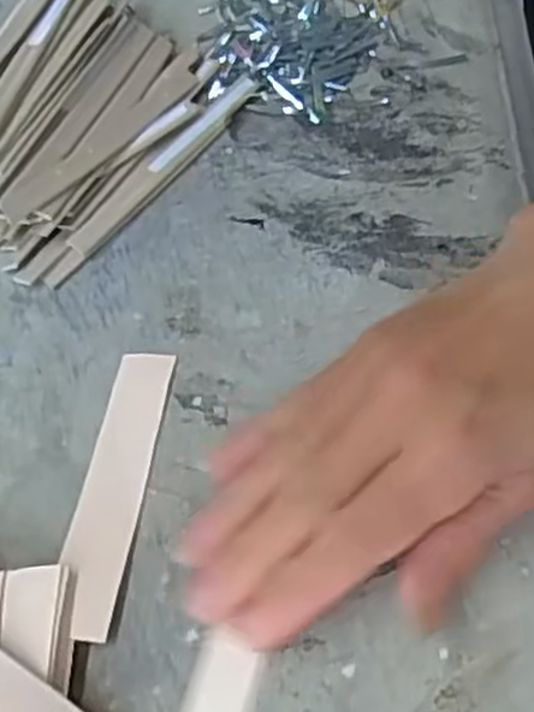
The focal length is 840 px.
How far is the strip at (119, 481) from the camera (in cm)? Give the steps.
Edge pixels: (147, 353), (74, 642)
Actual span ≈ 9.5 cm
Span in the image = √((147 - 74)² + (642 - 353)²) = 298 px
Depth = focal length × actual span / span in the image = 840 × 9.5 / 298 = 26.8 cm
